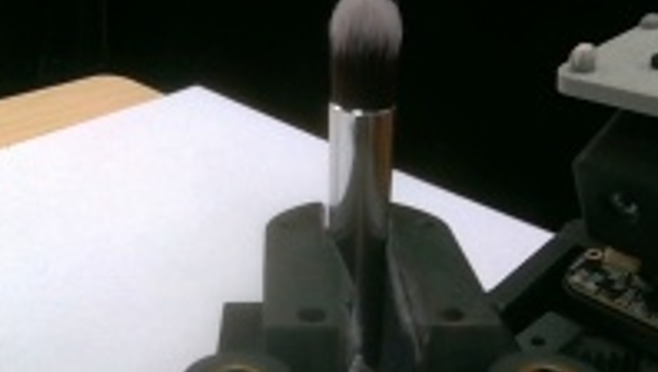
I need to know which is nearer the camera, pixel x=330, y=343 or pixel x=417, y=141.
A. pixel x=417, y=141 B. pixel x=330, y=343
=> B.
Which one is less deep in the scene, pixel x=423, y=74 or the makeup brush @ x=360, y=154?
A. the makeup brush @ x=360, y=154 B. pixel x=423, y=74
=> A.
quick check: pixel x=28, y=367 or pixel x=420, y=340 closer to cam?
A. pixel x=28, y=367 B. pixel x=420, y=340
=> B.
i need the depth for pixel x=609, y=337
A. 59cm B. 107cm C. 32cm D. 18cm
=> D.
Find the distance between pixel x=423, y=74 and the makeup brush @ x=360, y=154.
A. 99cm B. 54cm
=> A.
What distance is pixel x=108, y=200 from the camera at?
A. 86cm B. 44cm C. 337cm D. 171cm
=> B.
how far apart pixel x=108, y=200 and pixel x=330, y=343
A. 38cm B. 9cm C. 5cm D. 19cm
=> A.
